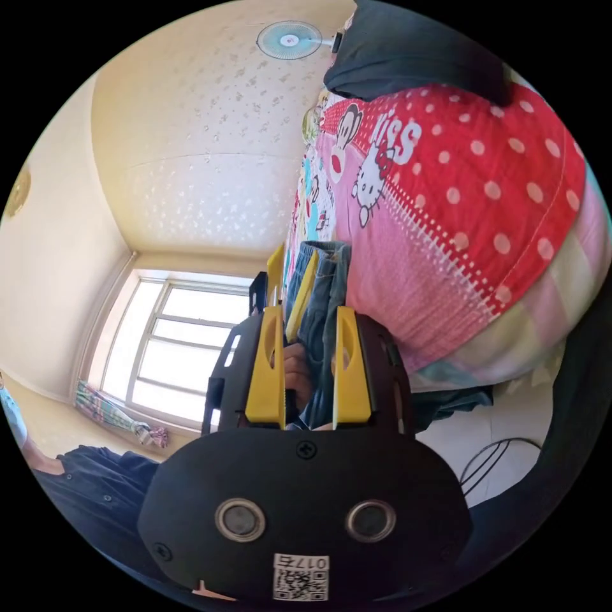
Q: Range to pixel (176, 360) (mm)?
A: ~1421 millimeters
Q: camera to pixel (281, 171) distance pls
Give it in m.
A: ~1.065 meters
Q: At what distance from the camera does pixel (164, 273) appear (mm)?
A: ~1662 millimeters
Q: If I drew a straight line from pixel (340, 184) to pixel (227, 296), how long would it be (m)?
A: ~1.872 meters
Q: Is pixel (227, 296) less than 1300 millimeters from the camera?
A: No
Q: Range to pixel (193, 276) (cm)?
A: ~174.1 centimeters
